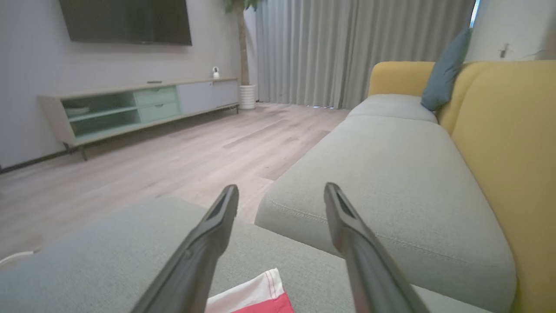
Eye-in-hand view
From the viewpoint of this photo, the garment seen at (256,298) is 27 centimeters away.
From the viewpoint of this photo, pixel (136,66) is 210 centimeters away.
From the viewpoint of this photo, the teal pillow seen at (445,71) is 127 centimeters away.
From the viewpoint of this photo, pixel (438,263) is 40 centimeters away.
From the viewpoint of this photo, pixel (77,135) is 162 centimeters away.
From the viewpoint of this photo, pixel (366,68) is 306 centimeters away.
